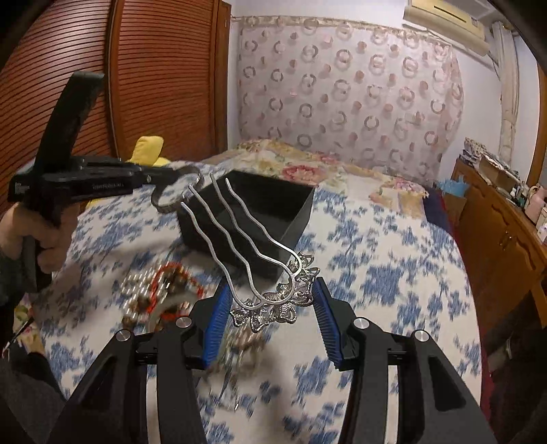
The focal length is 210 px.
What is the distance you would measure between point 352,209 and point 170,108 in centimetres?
106.6

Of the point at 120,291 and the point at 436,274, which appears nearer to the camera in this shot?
the point at 120,291

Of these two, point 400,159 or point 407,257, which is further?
point 400,159

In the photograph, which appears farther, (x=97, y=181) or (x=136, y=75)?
(x=136, y=75)

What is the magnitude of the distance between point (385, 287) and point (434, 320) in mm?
78

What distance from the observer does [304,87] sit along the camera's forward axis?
1.695 metres

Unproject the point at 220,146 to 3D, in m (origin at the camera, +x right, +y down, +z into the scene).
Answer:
(-0.415, -0.674, 1.549)

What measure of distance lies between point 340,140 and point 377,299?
6.607ft

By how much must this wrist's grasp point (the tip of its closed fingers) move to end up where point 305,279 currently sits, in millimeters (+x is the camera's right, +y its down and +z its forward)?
(22, -3, 12)

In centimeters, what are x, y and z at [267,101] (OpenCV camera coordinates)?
(-4.8, -134.5, 190.8)

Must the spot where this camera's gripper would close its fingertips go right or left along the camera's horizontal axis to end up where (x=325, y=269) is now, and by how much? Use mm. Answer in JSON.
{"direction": "right", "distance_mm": 60}

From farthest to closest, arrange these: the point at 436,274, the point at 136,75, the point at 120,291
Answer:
the point at 136,75 → the point at 436,274 → the point at 120,291

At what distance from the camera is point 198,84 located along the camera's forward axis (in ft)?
3.237

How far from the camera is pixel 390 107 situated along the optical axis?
4.839 ft

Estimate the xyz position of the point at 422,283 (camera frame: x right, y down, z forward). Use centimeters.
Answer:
(19.2, 6.8, 21.4)

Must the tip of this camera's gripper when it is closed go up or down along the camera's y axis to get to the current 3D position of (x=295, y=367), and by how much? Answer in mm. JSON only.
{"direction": "down", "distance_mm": 76}

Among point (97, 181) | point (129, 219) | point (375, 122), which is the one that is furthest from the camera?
point (375, 122)

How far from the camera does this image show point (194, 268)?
0.743 ft

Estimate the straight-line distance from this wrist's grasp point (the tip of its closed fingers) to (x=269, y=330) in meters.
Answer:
0.070

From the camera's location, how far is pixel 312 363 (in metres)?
0.149

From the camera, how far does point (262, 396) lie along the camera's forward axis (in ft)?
0.411

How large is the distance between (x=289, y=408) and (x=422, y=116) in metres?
2.196

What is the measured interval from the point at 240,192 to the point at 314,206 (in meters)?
0.123

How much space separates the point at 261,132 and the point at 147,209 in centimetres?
210.4

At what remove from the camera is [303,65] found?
155.7 centimetres

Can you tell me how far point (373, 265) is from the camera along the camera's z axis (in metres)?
0.241

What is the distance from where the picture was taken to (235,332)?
16.8 centimetres
